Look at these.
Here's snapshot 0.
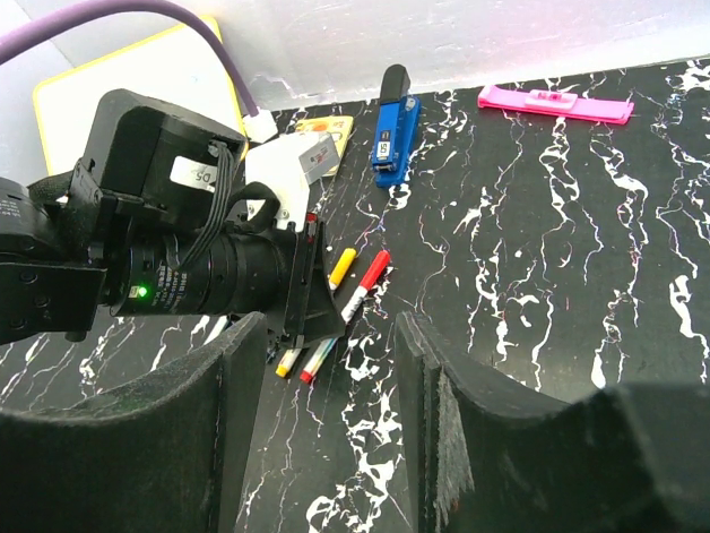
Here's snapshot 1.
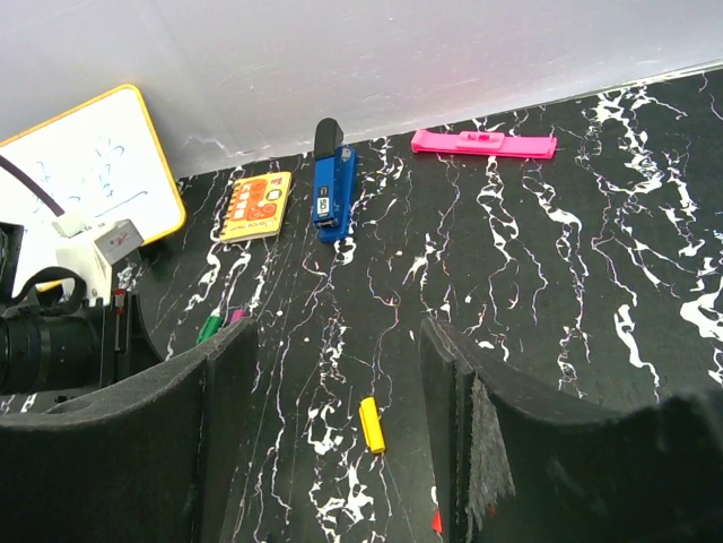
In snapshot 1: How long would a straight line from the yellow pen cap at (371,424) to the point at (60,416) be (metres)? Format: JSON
{"answer_m": 0.304}

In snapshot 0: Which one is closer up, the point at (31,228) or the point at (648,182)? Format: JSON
{"answer": "point at (31,228)"}

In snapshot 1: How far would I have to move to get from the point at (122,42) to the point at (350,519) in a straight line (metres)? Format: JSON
{"answer_m": 0.587}

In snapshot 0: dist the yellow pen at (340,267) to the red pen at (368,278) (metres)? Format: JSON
{"answer_m": 0.036}

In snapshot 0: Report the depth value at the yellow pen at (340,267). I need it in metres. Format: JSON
{"answer_m": 0.438}

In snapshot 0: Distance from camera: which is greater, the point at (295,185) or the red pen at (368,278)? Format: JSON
{"answer": "red pen at (368,278)"}

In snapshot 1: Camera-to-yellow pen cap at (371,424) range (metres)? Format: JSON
{"answer_m": 0.347}

